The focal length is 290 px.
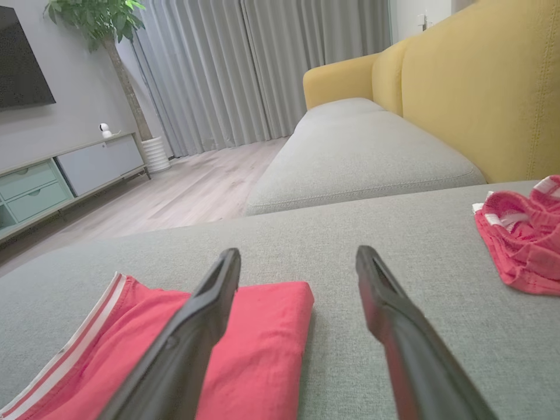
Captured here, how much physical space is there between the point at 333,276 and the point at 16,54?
120.36 inches

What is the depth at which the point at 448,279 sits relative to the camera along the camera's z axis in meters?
0.24

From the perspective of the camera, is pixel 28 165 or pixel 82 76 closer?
pixel 28 165

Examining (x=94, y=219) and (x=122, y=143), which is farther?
(x=122, y=143)

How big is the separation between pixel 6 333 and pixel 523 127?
0.82m

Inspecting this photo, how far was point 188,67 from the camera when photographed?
3.66 meters

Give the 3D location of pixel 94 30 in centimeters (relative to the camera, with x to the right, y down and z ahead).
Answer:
(-171.9, -166.6, 280.0)

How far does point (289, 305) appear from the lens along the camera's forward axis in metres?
0.21

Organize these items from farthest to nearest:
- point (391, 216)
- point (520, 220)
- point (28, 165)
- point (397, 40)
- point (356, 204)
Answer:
point (397, 40) > point (28, 165) > point (356, 204) > point (391, 216) > point (520, 220)

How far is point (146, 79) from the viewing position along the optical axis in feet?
12.47

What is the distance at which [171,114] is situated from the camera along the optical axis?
3.95 m

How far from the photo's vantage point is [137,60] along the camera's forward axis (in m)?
3.72

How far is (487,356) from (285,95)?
12.239 ft

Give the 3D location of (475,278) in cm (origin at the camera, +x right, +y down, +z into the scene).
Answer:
(16.8, 5.8, 23.2)

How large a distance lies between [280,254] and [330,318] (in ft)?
0.39

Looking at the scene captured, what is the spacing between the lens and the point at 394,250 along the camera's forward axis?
291 millimetres

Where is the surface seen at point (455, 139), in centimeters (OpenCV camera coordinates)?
(48.3, -19.6, 77.9)

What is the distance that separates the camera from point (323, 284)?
0.877ft

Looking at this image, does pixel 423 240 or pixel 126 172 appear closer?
pixel 423 240

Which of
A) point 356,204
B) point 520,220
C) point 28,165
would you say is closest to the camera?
point 520,220

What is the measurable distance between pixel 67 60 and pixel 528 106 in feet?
11.22

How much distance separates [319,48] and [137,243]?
3.47 m

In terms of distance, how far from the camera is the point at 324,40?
3293 mm
